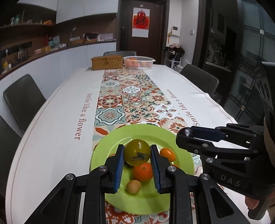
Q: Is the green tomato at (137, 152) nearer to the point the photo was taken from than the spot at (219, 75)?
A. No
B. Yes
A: B
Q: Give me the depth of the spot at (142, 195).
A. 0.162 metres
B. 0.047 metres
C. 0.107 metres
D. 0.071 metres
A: A
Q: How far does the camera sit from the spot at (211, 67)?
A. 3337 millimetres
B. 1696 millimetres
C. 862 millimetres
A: B
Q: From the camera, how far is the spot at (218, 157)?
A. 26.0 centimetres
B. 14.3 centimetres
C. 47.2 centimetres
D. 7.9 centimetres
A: D
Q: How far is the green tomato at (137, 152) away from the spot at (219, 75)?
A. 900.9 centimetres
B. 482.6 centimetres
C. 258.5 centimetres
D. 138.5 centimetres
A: C
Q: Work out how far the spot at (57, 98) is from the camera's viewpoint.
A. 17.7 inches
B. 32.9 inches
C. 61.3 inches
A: A
